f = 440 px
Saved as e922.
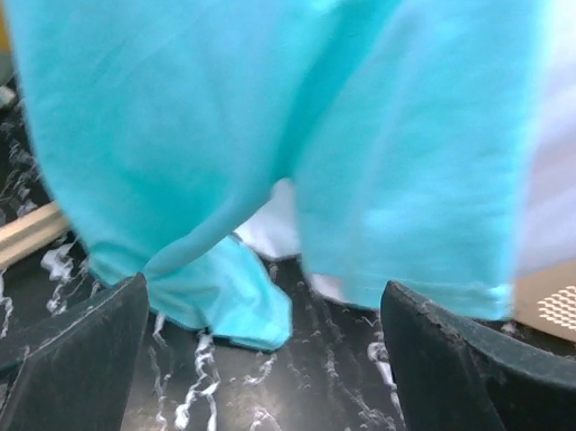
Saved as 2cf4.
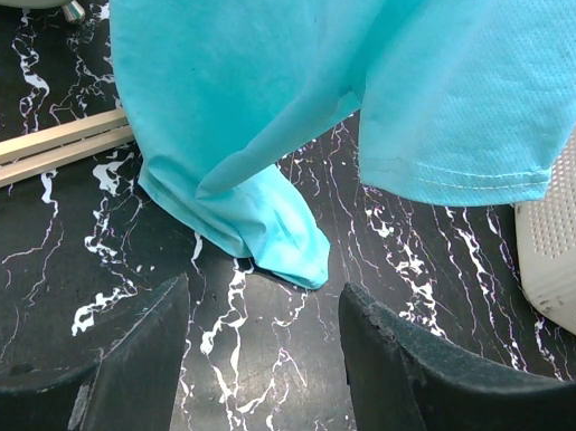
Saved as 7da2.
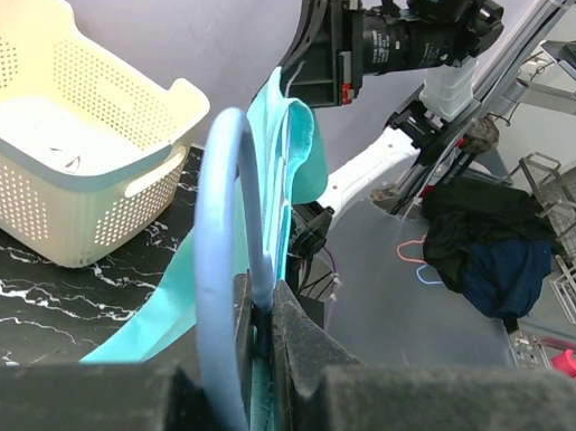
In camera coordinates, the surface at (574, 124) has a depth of 101.8 inches.
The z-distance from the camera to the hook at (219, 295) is 2.4 inches.
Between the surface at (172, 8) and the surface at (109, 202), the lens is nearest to the surface at (109, 202).
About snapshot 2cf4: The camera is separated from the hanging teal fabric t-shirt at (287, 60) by 10.7 inches.
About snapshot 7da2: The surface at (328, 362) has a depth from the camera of 3.0 inches.
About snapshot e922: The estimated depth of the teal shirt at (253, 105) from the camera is 8.2 inches.
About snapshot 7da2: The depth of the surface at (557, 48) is 26.5 inches.
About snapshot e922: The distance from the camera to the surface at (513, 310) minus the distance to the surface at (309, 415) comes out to 5.3 inches.
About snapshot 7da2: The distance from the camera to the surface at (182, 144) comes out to 22.4 inches.
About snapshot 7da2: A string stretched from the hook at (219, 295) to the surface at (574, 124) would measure 120.6 inches.
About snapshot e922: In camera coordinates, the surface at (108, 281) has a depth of 16.4 inches.
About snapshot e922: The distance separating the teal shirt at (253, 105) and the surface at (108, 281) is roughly 11.3 inches.
